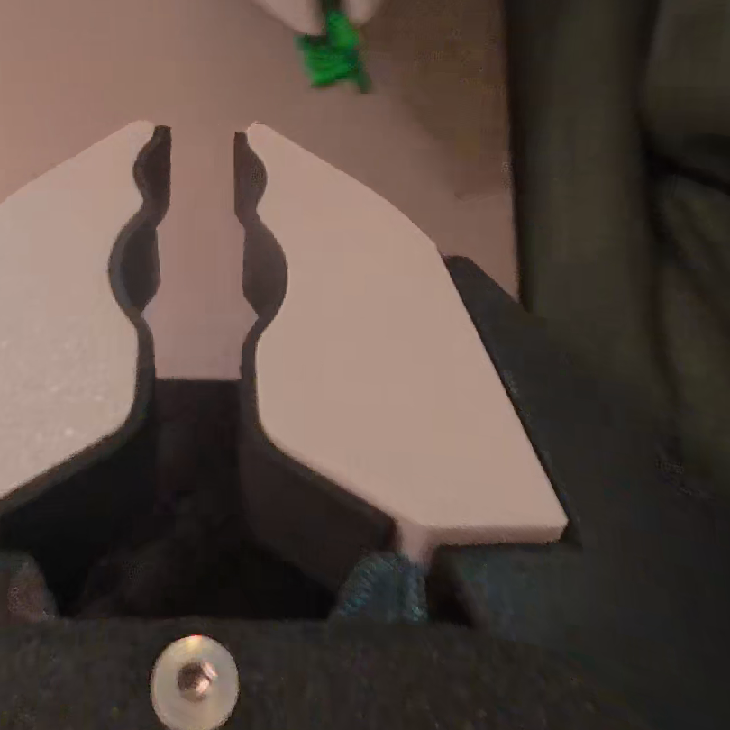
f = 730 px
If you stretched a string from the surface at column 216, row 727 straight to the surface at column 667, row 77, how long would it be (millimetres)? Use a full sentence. The distance separating the surface at column 216, row 727 and the surface at column 667, row 77 is roughly 142 millimetres.
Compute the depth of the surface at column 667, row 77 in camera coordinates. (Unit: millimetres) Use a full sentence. The range from the camera to the surface at column 667, row 77 is 148 millimetres.
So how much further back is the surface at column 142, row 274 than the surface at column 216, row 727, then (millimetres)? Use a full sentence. Depth-wise, the surface at column 142, row 274 exceeds the surface at column 216, row 727 by 45 millimetres.
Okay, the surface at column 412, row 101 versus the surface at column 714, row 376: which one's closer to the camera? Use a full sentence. Between the surface at column 412, row 101 and the surface at column 714, row 376, the one more in the foreground is the surface at column 714, row 376.
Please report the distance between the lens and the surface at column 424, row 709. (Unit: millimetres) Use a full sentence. Relative to the camera, the surface at column 424, row 709 sits at a depth of 57 millimetres.
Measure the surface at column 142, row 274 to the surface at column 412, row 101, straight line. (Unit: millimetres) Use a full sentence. Measured in 3D, the distance from the surface at column 142, row 274 to the surface at column 412, row 101 is 121 millimetres.
